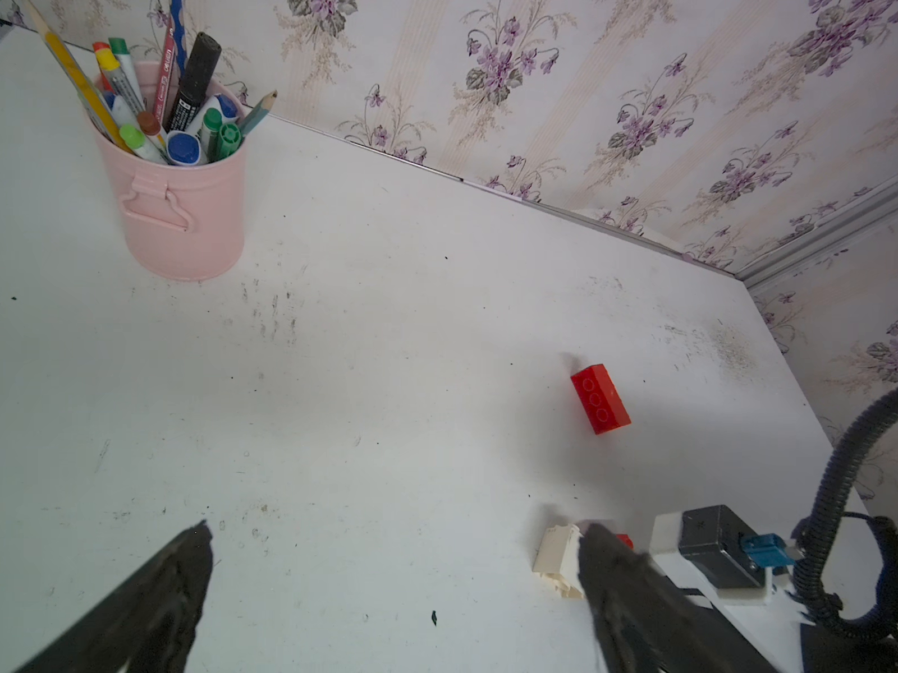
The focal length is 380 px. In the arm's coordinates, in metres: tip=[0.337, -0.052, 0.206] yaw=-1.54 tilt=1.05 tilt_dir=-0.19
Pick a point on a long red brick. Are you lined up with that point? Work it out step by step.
Long red brick: pixel (599, 399)
Spot straight below the gripper: (289, 562)
Gap right in the picture ≈ 0.303 m
Gap up in the picture ≈ 0.145 m
Picture right, in the arm's axes = (cos(yaw), sin(yaw)) = (cos(-1.54), sin(-1.54)) = (0.031, -1.000)
Picture up, in the arm's axes = (-sin(yaw), cos(yaw)) = (1.000, 0.031)
Move = gap right × picture right + gap up × picture up = 0.303 × (0.031, -1.000) + 0.145 × (1.000, 0.031) = (0.154, -0.299) m
Goal = tip + move = (0.337, -0.052) + (0.154, -0.299) = (0.491, -0.351) m
Length of the move = √(0.154² + (-0.299)²) = 0.336 m
Lined up (within 0.02 m)? 0.336 ≥ 0.02, so no
